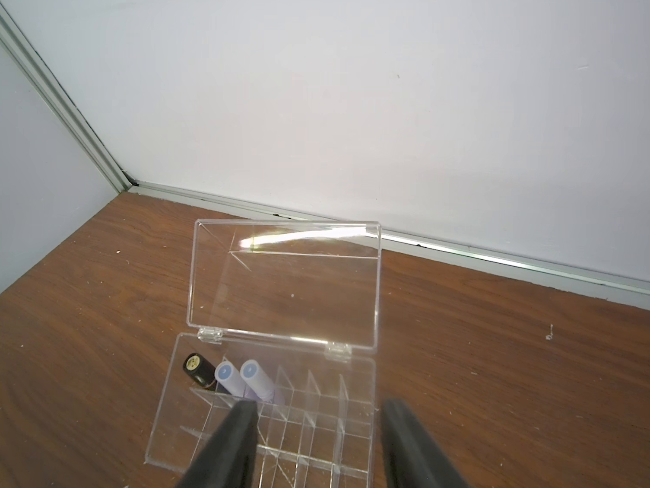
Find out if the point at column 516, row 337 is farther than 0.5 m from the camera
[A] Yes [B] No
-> B
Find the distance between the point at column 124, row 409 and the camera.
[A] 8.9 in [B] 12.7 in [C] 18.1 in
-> B
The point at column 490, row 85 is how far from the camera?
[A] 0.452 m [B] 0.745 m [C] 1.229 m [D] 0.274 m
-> D
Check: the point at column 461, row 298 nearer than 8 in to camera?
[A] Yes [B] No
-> B
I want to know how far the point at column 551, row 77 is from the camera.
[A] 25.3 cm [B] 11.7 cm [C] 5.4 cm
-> A
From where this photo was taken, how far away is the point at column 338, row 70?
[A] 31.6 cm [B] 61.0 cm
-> A
